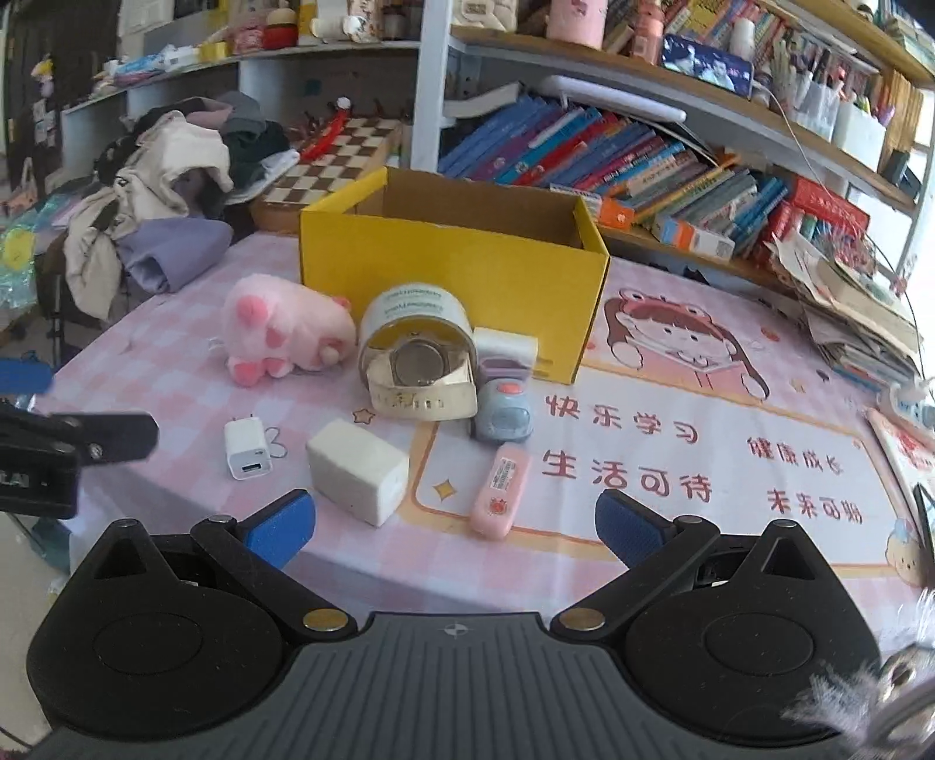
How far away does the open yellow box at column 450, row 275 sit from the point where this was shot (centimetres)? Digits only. 32.2
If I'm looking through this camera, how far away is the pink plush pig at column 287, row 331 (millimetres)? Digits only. 300
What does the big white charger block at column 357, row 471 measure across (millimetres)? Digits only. 63
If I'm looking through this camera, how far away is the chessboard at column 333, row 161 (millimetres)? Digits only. 604
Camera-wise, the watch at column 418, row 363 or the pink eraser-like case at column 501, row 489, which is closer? pink eraser-like case
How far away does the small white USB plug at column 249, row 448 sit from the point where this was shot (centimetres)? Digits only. 24.4
